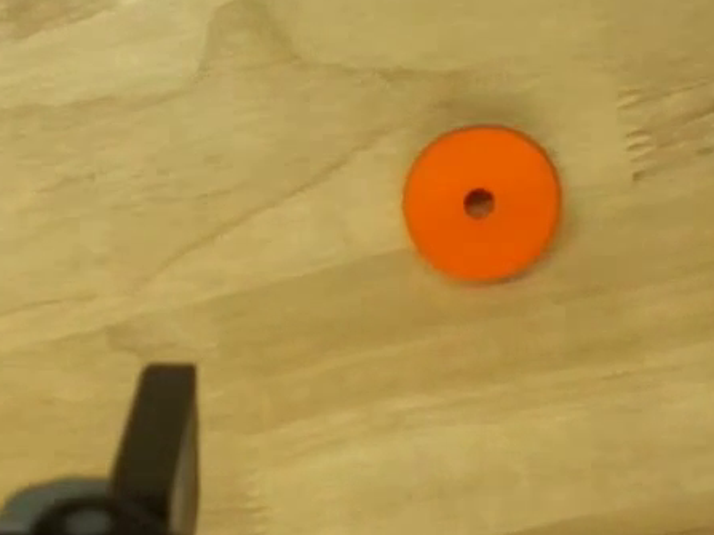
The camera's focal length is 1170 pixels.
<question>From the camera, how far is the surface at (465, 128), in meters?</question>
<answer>About 0.284 m.</answer>
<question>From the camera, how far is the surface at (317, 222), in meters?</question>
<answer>About 0.296 m.</answer>
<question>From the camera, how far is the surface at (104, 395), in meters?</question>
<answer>About 0.305 m.</answer>
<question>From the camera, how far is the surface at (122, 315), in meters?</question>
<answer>About 0.302 m.</answer>
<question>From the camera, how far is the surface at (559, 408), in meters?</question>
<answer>About 0.296 m.</answer>
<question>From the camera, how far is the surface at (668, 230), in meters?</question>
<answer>About 0.290 m.</answer>
